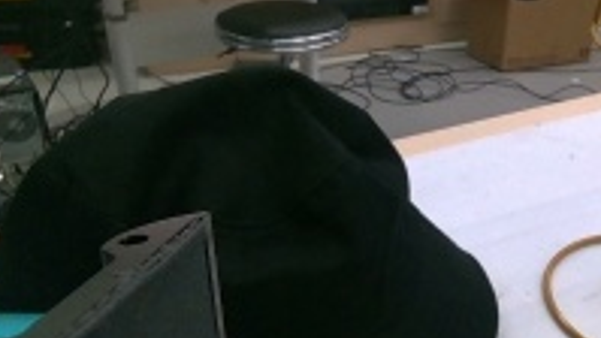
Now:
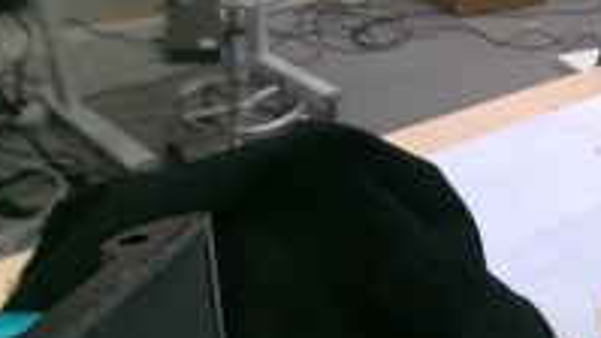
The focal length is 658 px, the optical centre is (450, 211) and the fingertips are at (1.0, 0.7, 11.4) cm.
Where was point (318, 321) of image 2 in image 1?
[254, 207]
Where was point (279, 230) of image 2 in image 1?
[230, 138]
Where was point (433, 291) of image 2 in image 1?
[342, 187]
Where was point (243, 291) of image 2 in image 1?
[197, 176]
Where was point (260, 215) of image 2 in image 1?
[210, 125]
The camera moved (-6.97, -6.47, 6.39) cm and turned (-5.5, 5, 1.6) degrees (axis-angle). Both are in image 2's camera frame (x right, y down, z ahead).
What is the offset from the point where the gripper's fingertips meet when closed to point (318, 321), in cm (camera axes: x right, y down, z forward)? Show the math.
Same point in image 1: (254, 207)
Lens distortion: small
Corrected for the turn = (254, 207) rotated by (5.5, -5, -1.6) degrees = (188, 149)
Parallax in y = 149 − 321 = -172 px
Pixels from centre = 149 − 211 = -62 px
Depth = (focal length × move down − pixels from centre × move ahead) / parallax = (658 × (-6.47) − (-62) × 6.39) / (-172) = (-4257.26 − (-396.18)) / (-172) = -3861.08 / (-172) = 22.4 cm
Right of the camera = (x − centre x) × depth / focal length = (318 − 450) × 22.4 / 658 = -4.5 cm
Down from the camera = (y − centre y) × depth / focal length = (321 − 211) × 22.4 / 658 = 3.7 cm
Offset = (right, down, depth) − fingertips = (-4.5, 3.7, 22.4) − (1.0, 0.7, 11.4) = (-5.5, 3.0, 11.0) cm
Between the fingers? no
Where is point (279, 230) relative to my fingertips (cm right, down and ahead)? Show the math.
Same point in image 1: (230, 138)
Lens distortion: small
Corrected for the turn = (230, 138) rotated by (5.5, -5, -1.6) degrees = (157, 77)
Parallax in y = 77 − 230 = -153 px
Pixels from centre = 77 − 211 = -134 px
Depth = (focal length × move down − pixels from centre × move ahead) / parallax = (658 × (-6.47) − (-134) × 6.39) / (-153) = (-4257.26 − (-856.26)) / (-153) = -3401 / (-153) = 22.2 cm
Right of the camera = (x − centre x) × depth / focal length = (279 − 450) × 22.2 / 658 = -5.8 cm
Down from the camera = (y − centre y) × depth / focal length = (230 − 211) × 22.2 / 658 = 0.6 cm
Offset = (right, down, depth) − fingertips = (-5.8, 0.6, 22.2) − (1.0, 0.7, 11.4) = (-6.8, -0.1, 10.8) cm
Between the fingers? no
